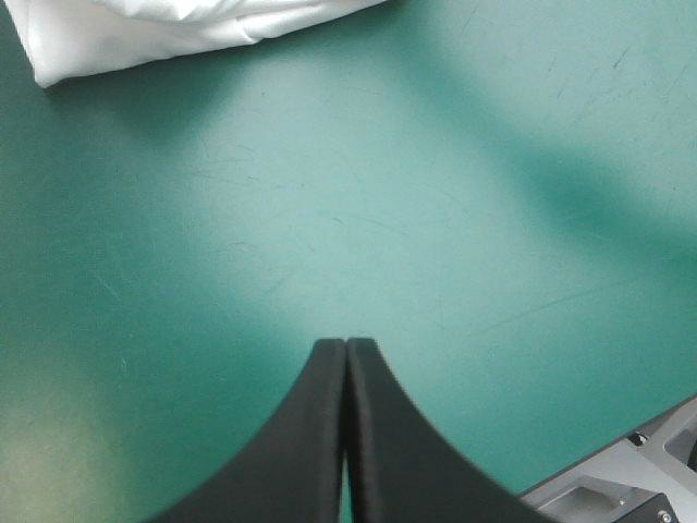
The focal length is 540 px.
| camera range gap the point at (370, 282) over the point at (345, 412) (inches) | 9.6 |
| camera range gap the point at (611, 25) over the point at (75, 382) (inches) | 3.7 |
| camera range to the point at (481, 77) (inches) | 15.0 |
| the point at (123, 163) depth estimate (inches) | 13.1 |
| the point at (376, 219) range from camera (inches) | 13.8 |
| the point at (611, 25) / the point at (123, 163) distance (inches) | 14.1 |
